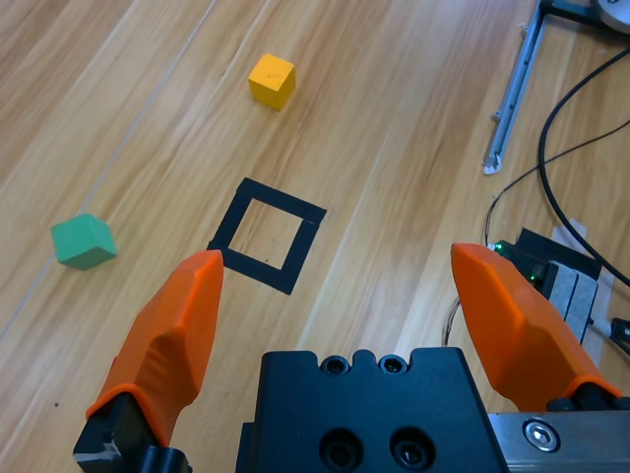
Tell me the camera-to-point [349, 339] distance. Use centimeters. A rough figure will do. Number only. 39
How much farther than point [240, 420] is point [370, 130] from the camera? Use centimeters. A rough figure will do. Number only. 9
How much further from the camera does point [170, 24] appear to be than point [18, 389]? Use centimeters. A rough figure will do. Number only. 12
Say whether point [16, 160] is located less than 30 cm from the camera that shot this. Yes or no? No.
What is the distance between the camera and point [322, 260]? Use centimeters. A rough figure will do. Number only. 41
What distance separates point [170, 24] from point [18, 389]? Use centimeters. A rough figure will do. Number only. 46
